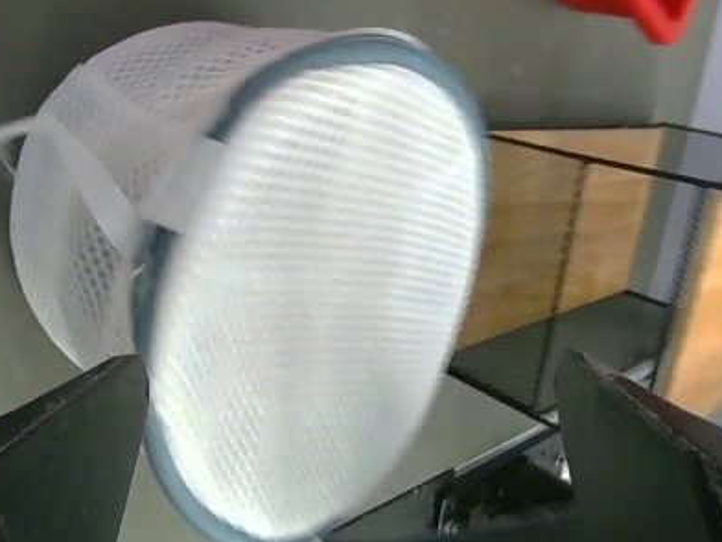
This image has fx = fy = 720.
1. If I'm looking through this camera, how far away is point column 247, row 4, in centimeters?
Roughly 32.5 cm from the viewpoint.
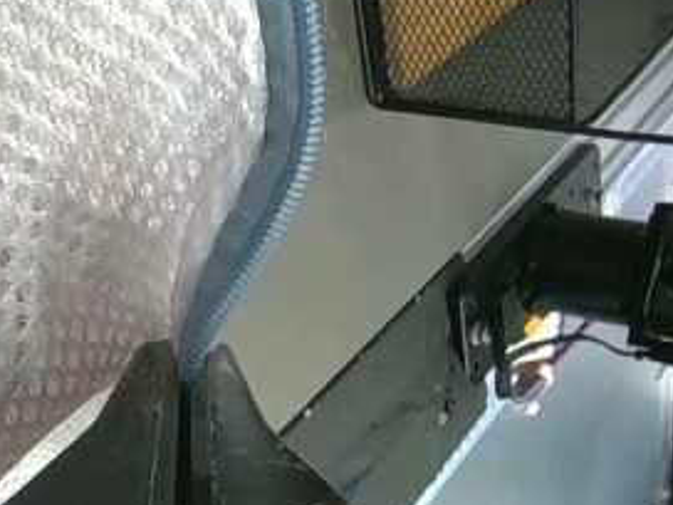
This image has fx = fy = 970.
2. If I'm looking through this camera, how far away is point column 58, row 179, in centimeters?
Roughly 13.8 cm from the viewpoint.
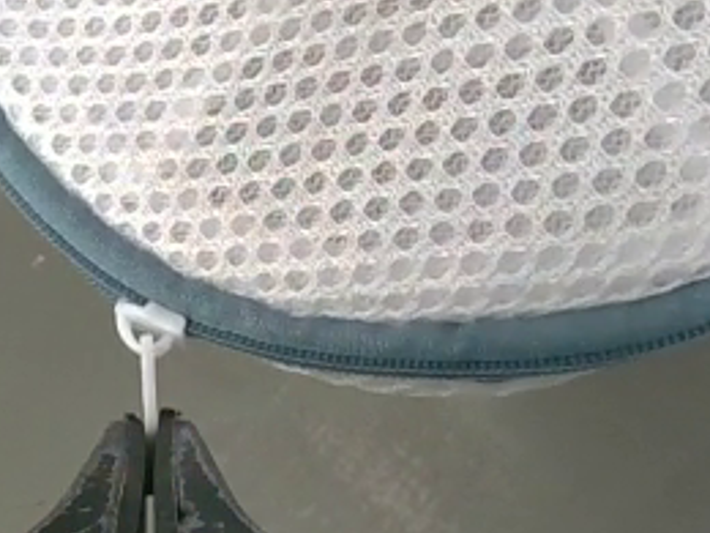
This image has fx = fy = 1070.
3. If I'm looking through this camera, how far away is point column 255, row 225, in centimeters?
Roughly 13.4 cm from the viewpoint.
